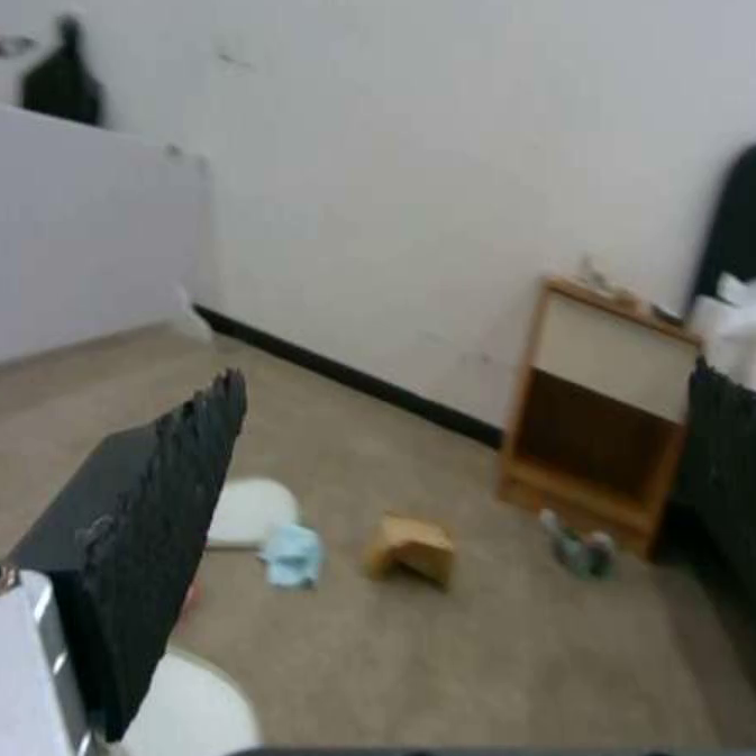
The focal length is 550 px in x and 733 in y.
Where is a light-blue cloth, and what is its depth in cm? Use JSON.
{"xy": [292, 553], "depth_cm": 90.3}
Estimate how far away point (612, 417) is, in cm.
148.0
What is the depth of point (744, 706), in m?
0.975
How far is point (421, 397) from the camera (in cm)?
170.4
